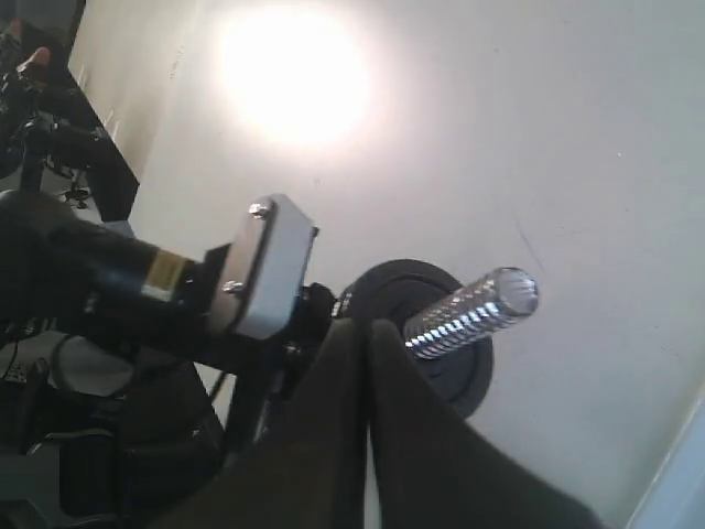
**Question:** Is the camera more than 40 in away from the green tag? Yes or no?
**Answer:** I'd need a view that shows the green tag, and this one doesn't.

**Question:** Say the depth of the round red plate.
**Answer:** I don't see any round red plate in this image.

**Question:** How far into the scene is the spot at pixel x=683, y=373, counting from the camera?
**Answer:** 10.0 in.

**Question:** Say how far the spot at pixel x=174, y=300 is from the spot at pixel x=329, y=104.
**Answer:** 11.7 in.

